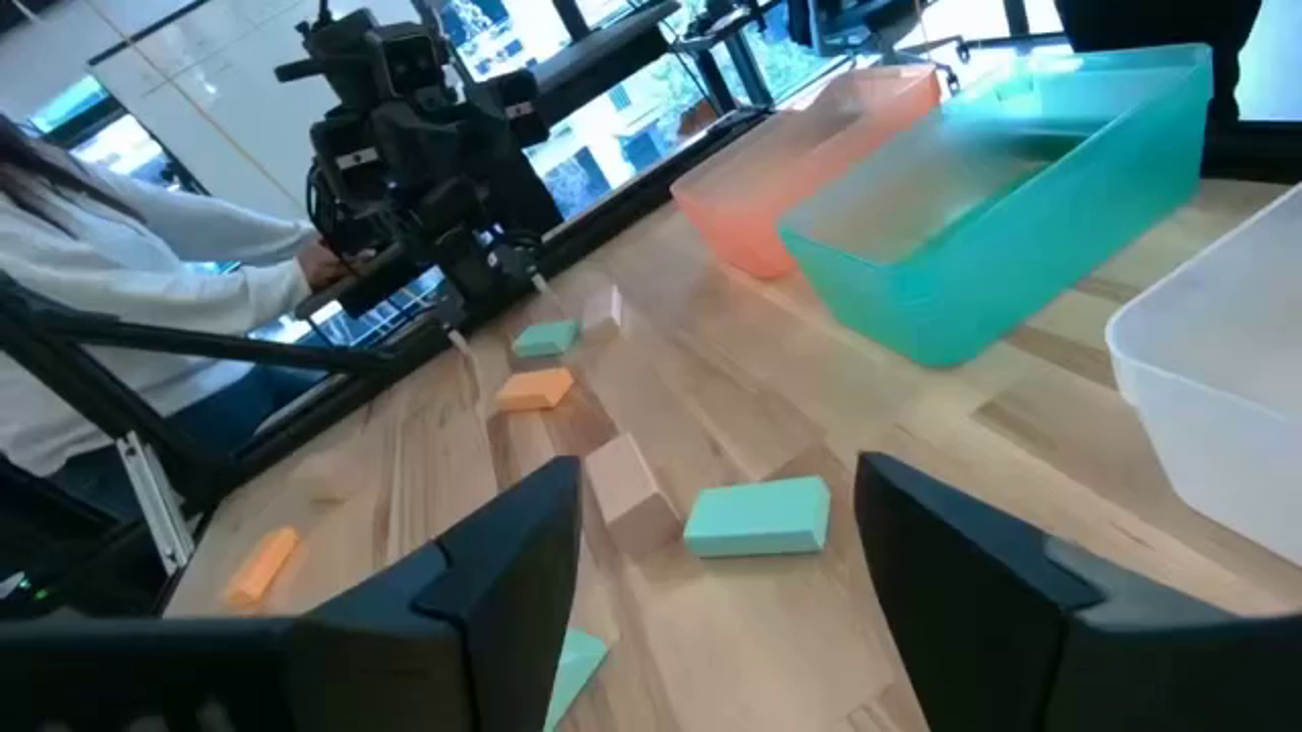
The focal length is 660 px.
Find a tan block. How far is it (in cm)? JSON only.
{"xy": [639, 515], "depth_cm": 31.2}
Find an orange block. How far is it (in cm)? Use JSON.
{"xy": [536, 389], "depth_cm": 50.4}
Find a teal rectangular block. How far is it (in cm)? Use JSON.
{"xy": [550, 338], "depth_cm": 57.4}
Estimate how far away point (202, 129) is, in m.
2.772
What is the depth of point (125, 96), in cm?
271.9
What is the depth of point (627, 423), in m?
0.426
